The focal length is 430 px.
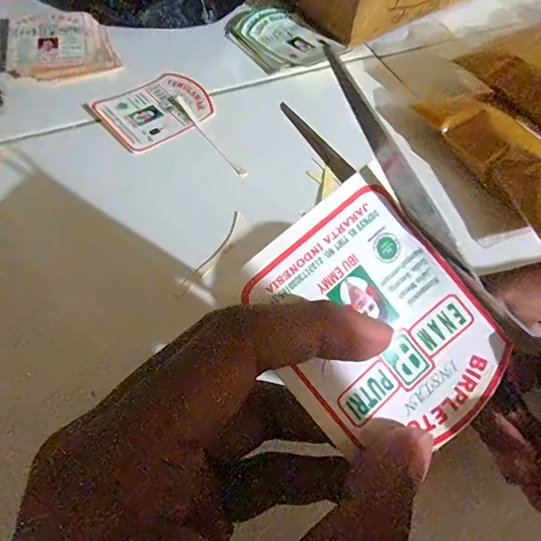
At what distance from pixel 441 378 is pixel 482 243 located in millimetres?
160

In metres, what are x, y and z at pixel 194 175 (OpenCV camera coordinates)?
(-0.058, -0.072, 0.326)

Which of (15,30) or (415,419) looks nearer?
(415,419)

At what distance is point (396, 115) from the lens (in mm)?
307

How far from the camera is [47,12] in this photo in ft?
1.051

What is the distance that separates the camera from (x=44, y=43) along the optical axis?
30.2cm

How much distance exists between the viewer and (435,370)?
0.126 meters

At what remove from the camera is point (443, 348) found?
0.127m

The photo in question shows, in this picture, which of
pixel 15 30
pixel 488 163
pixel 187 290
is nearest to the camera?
pixel 187 290

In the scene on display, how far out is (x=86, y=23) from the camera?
0.320 meters

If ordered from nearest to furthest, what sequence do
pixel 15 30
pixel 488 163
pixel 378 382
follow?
1. pixel 378 382
2. pixel 488 163
3. pixel 15 30

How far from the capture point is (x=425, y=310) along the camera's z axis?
12.7 cm

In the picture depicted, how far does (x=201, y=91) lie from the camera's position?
301mm

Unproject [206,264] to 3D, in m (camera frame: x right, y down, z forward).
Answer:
(-0.035, -0.003, 0.233)

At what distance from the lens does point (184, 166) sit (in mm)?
323

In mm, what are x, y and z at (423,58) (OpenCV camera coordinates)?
(126, -174, 352)

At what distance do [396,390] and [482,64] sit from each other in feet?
0.846

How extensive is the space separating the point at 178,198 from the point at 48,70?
4.72 inches

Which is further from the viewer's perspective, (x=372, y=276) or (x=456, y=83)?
(x=456, y=83)

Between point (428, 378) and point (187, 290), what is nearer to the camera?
point (428, 378)

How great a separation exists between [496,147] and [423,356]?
0.638 ft

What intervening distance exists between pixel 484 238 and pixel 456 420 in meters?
0.167

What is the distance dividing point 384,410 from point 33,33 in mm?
344
